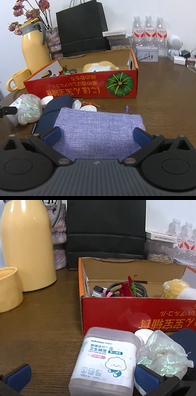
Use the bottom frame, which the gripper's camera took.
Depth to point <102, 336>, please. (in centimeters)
17.8 centimeters

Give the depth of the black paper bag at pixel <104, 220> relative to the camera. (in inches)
18.6 inches

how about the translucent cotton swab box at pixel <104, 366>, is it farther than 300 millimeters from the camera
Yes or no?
No

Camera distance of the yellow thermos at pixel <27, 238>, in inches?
13.1 inches

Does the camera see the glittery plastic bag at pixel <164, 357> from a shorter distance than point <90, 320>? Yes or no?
Yes

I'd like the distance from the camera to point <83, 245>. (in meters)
0.508 meters

